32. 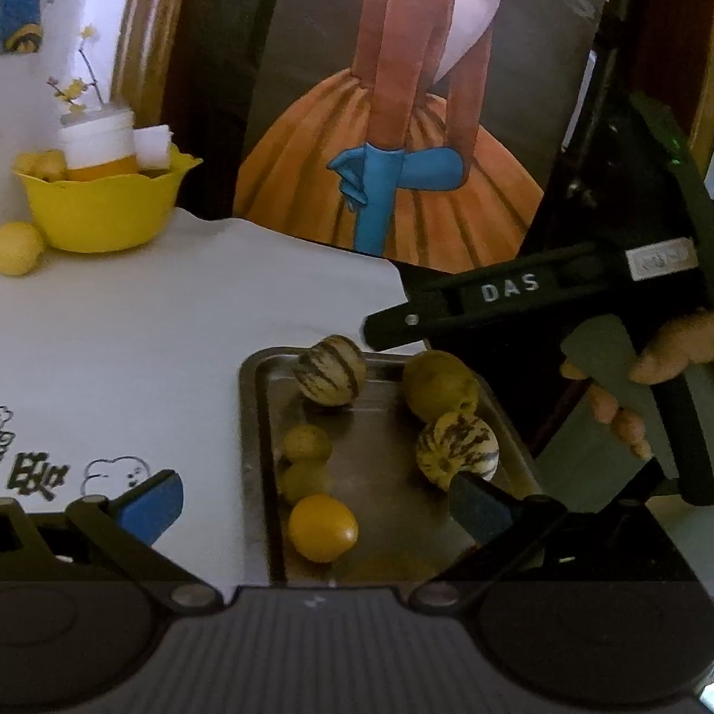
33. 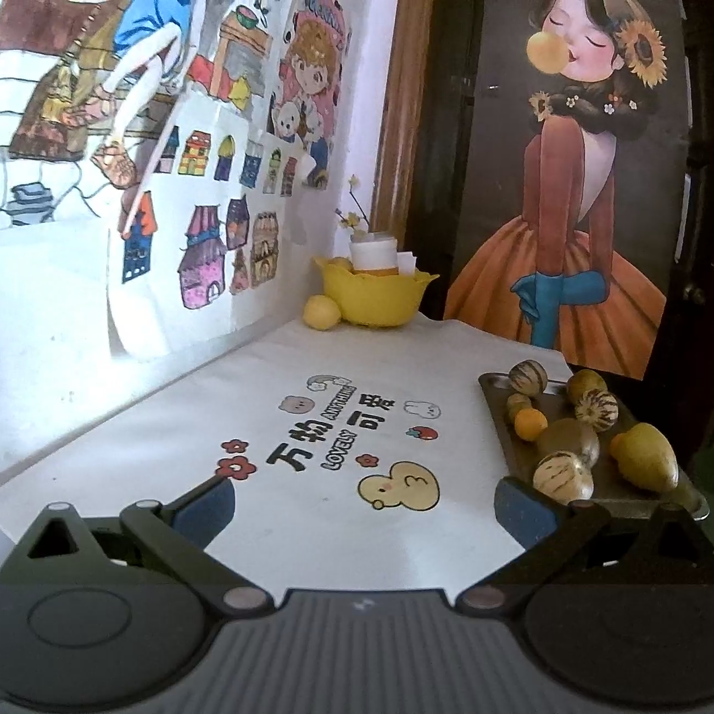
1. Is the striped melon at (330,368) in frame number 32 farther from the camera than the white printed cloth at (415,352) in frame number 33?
No.
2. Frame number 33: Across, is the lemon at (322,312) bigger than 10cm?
No.
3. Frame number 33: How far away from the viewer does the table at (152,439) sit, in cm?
30.0cm.
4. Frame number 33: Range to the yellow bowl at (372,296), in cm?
64.4cm.
